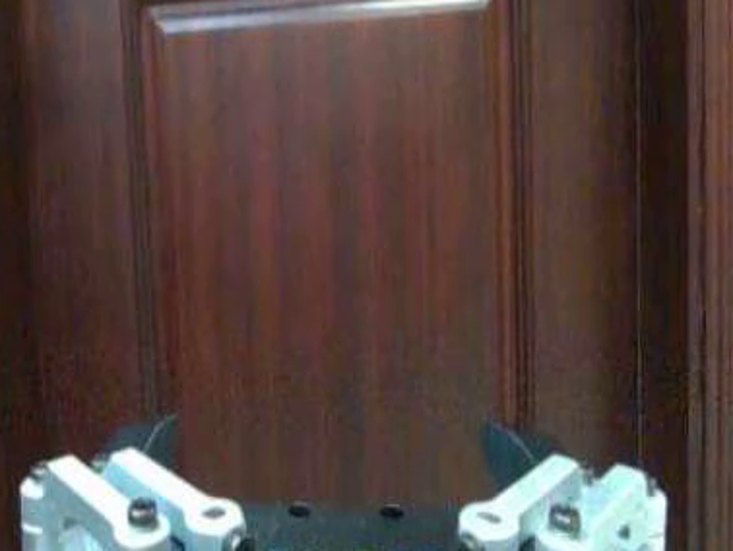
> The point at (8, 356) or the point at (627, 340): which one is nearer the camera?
Closer: the point at (8, 356)
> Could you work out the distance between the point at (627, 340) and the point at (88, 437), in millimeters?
Around 591 mm, point to point.
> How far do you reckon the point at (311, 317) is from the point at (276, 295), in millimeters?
approx 42 mm
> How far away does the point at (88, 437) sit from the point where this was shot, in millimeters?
Roughly 675 mm from the viewpoint.
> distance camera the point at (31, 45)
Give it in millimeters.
630 mm, roughly.
